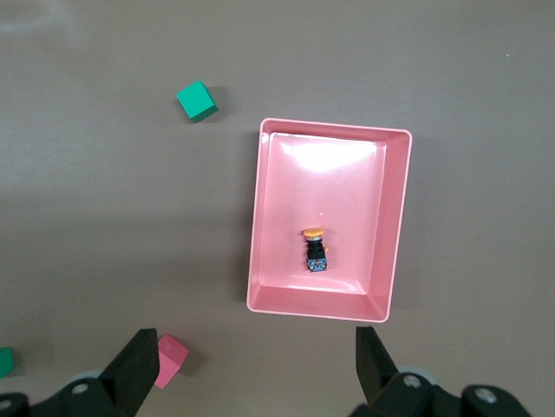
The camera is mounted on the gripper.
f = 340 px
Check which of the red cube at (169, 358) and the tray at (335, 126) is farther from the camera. The red cube is further away.
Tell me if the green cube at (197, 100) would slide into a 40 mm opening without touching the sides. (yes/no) No.
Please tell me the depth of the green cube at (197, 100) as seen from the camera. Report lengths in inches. I'd estimate 22.7 in.
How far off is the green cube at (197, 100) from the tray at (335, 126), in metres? Around 0.240 m, point to point.
